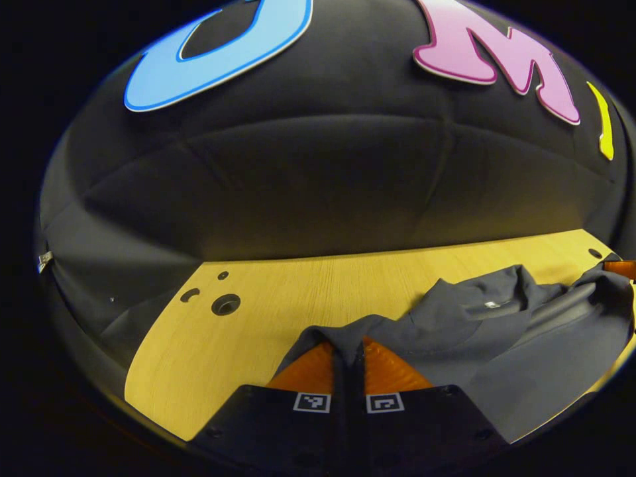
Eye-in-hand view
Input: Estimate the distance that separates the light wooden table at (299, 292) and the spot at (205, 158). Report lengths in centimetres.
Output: Estimated: 25.0cm.
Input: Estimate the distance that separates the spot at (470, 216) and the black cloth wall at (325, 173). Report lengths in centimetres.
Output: Estimated: 25.1cm.
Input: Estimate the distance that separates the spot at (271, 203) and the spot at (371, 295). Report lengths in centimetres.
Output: Estimated: 20.0cm.
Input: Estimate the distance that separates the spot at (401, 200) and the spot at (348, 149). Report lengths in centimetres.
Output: Estimated: 11.2cm.
